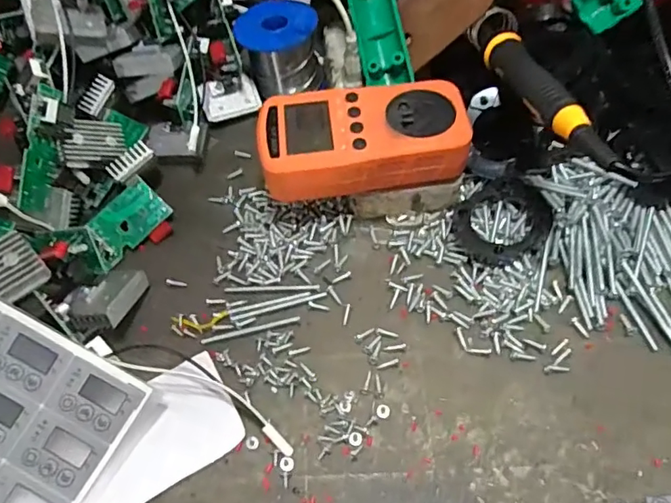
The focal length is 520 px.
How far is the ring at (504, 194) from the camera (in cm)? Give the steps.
Edges: (464, 253), (543, 197)
Real span ≈ 6.2 cm
Apparent span = √((543 − 464)² + (253 − 197)²) = 97 px
Distance = focal length × real span / apparent span = 520 × 6.2 / 97 = 33.2 cm
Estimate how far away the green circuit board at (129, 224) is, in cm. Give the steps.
Edges: (98, 262), (165, 202)
Real span ≈ 6.2 cm
Apparent span = √((165 − 98)² + (262 − 202)²) = 90 px
Distance = focal length × real span / apparent span = 520 × 6.2 / 90 = 35.8 cm
